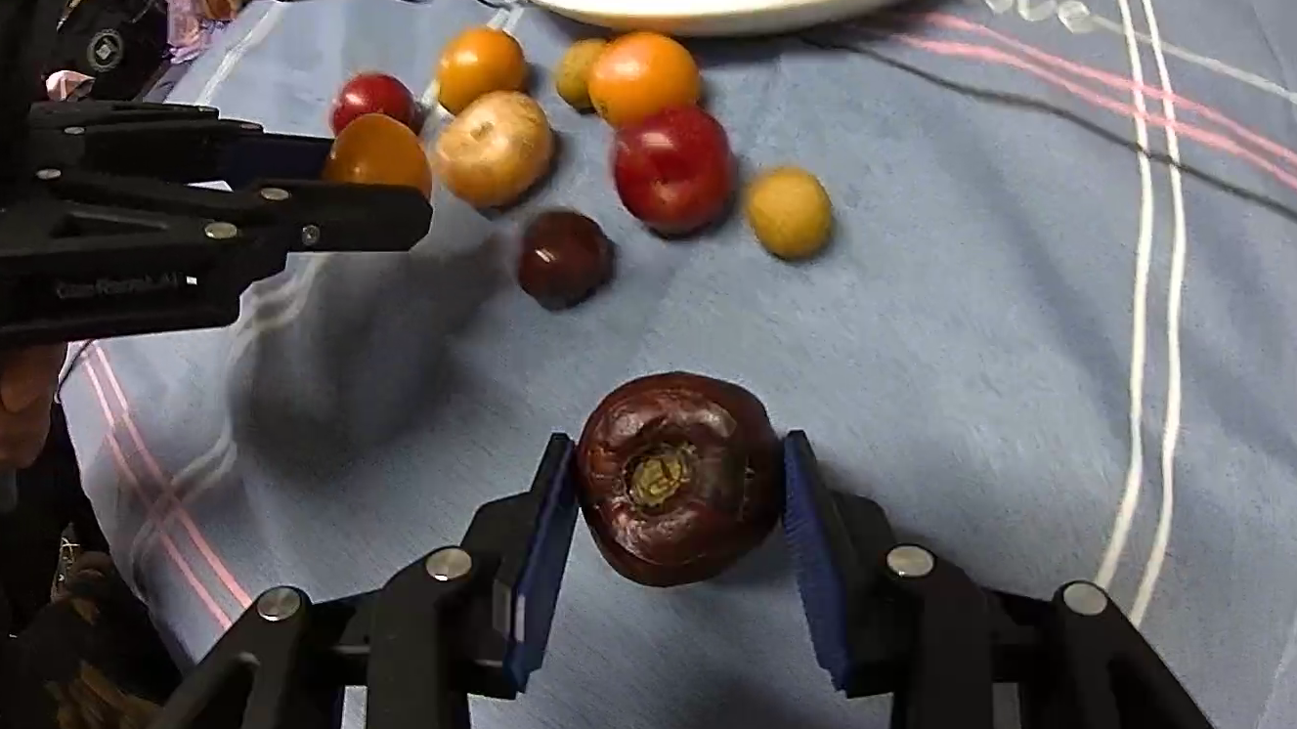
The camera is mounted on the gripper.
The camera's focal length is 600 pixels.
The span of the smaller dark red fruit @ (568,256) from edge to edge is 3.0 centimeters.
Relative to the camera, the smaller dark red fruit @ (568,256) sits at a depth of 17.8 centimeters.
